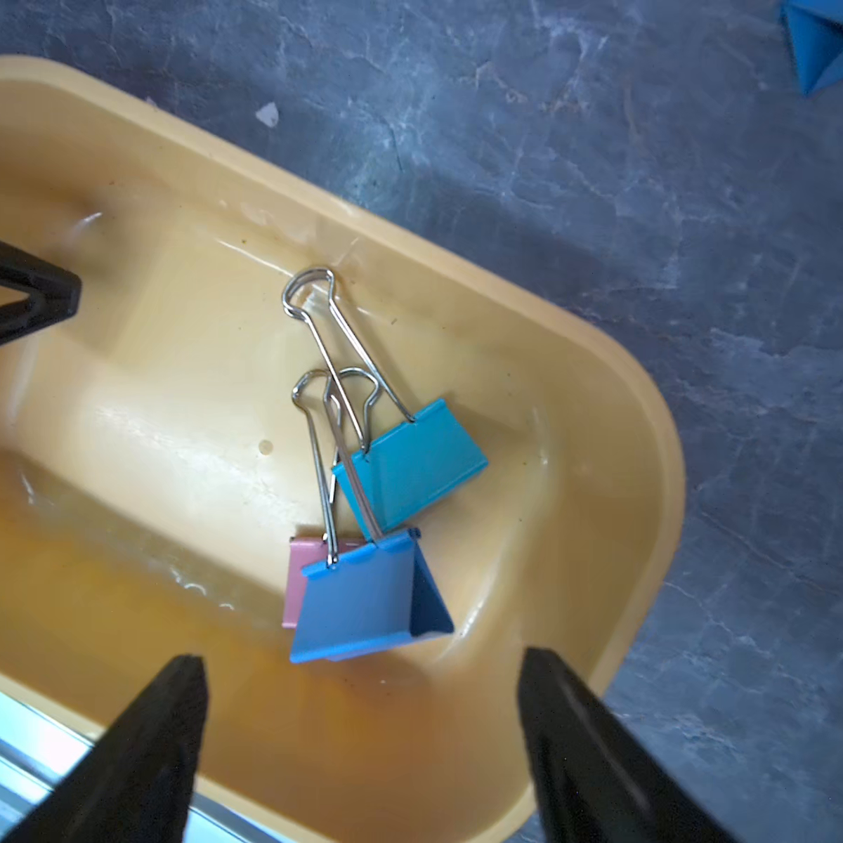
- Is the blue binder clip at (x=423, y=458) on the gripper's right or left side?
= right
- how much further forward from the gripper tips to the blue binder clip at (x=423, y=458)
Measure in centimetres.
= 10
